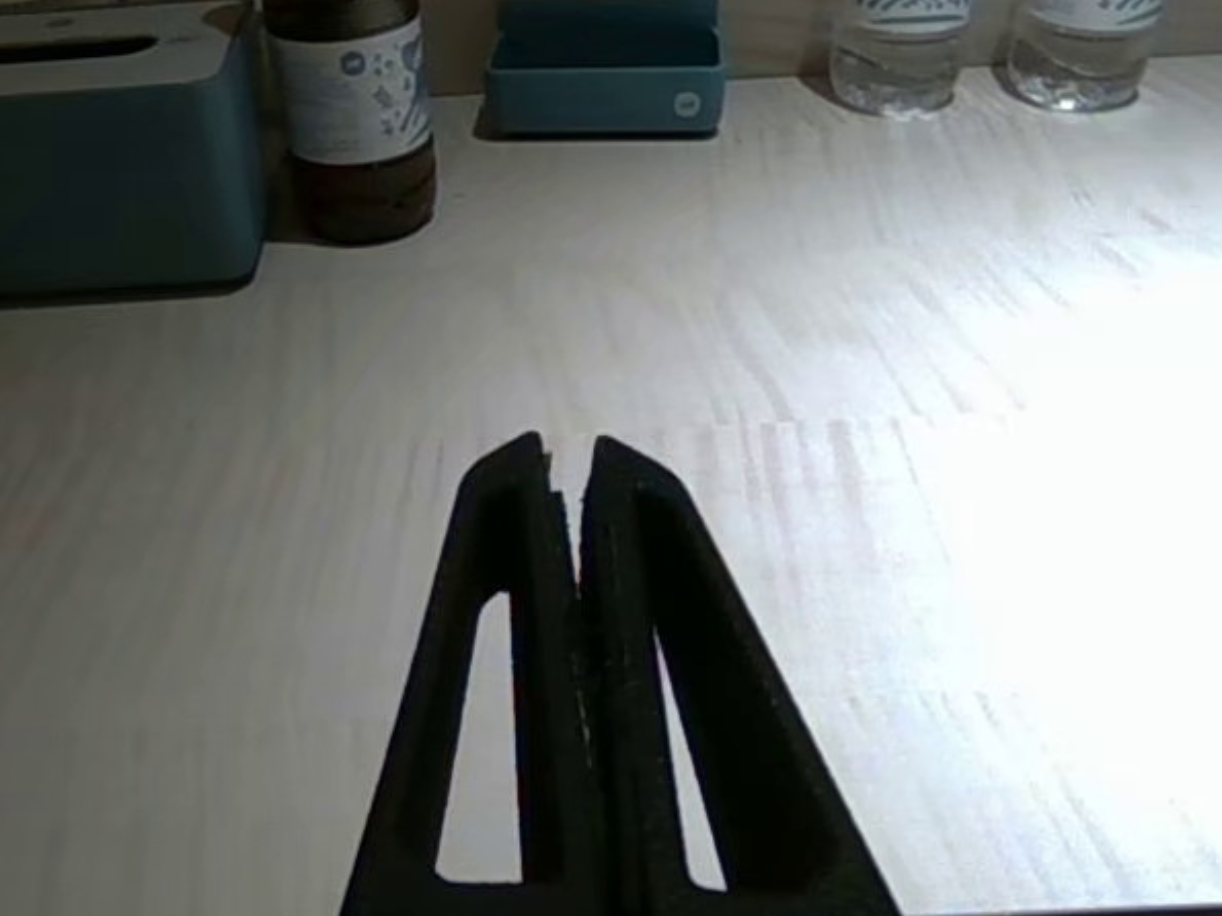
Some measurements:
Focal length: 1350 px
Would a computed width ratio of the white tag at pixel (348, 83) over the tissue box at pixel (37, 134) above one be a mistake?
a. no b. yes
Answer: b
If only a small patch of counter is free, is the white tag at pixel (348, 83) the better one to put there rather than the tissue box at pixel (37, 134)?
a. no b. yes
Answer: b
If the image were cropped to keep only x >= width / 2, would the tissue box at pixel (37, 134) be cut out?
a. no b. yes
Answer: b
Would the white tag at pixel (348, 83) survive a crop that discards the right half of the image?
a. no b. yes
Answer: b
